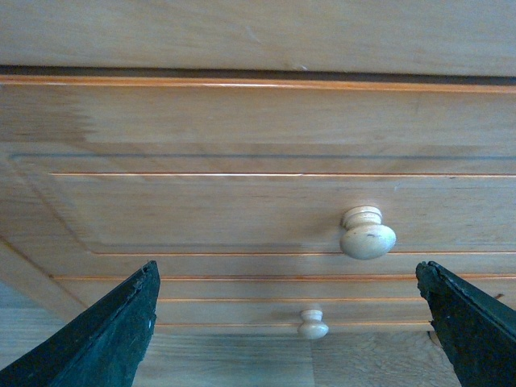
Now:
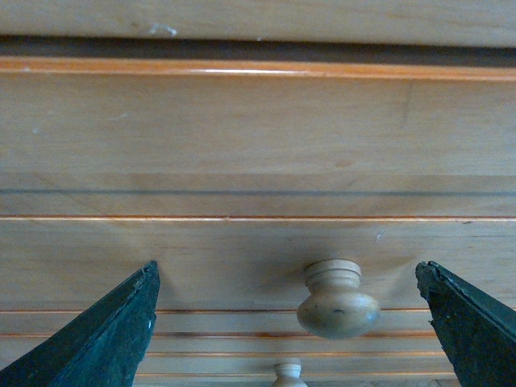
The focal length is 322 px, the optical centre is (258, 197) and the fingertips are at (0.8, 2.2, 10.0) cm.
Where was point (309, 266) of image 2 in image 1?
[346, 211]
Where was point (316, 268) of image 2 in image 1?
[351, 212]
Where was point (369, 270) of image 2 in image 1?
[387, 215]
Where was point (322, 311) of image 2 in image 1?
[359, 236]
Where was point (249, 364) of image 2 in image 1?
[280, 311]
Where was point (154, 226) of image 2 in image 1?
[254, 180]
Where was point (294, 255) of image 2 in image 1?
[338, 203]
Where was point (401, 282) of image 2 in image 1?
[408, 226]
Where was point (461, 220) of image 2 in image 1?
[448, 176]
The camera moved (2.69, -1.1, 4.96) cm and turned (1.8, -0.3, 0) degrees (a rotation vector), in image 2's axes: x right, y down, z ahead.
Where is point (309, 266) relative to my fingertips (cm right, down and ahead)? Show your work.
In image 1: (346, 211)
Lens distortion: small
With the camera's turn undone = (346, 211) rotated by (-1.8, 0.3, 0) degrees = (348, 221)
Shift in y = 221 - 266 = -45 px
Pixels from centre = 221 - 197 = 24 px
Depth = (focal length · move down - pixels from centre · move ahead) / shift = (322 · (-1.1) - 24 · 4.96) / (-45) = (-354.2 - 119.04) / (-45) = -473.24 / (-45) = 10.5 cm
Right of the camera = (x - centre x) · depth / focal length = (309 - 258) · 10.5 / 322 = 1.7 cm
Down from the camera = (y - centre y) · depth / focal length = (266 - 197) · 10.5 / 322 = 2.2 cm
From the fingertips = (right, down, depth) - fingertips = (1.7, 2.2, 10.5) - (0.8, 2.2, 10.0) = (0.9, 0.0, 0.5) cm
Would the fingertips close on that exact spot? yes
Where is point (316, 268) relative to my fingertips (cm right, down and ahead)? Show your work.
In image 1: (351, 212)
Lens distortion: small
With the camera's turn undone = (351, 212) rotated by (-1.8, 0.3, 0) degrees = (353, 222)
Shift in y = 222 - 268 = -46 px
Pixels from centre = 222 - 197 = 25 px
Depth = (focal length · move down - pixels from centre · move ahead) / shift = (322 · (-1.1) - 25 · 4.96) / (-46) = (-354.2 - 124) / (-46) = -478.2 / (-46) = 10.4 cm
Right of the camera = (x - centre x) · depth / focal length = (316 - 258) · 10.4 / 322 = 1.9 cm
Down from the camera = (y - centre y) · depth / focal length = (268 - 197) · 10.4 / 322 = 2.3 cm
From the fingertips = (right, down, depth) - fingertips = (1.9, 2.3, 10.4) - (0.8, 2.2, 10.0) = (1.1, 0.1, 0.4) cm
Would the fingertips close on that exact spot? yes
